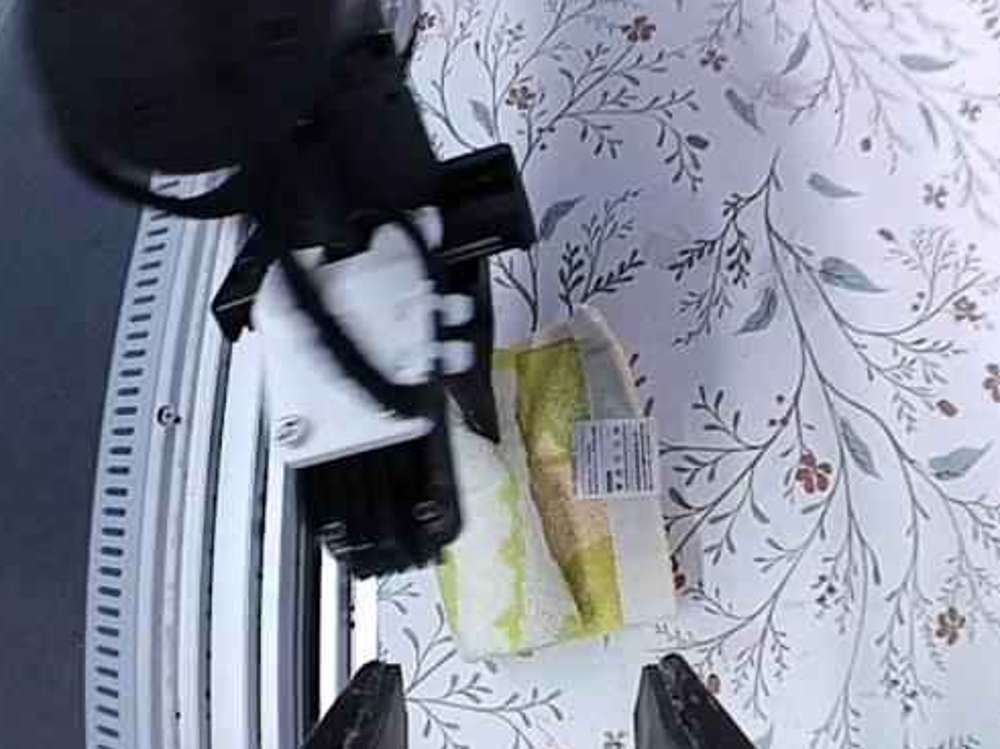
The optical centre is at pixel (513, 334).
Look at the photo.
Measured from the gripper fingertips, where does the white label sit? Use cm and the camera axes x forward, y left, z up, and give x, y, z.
(17.2, -3.9, 0.6)
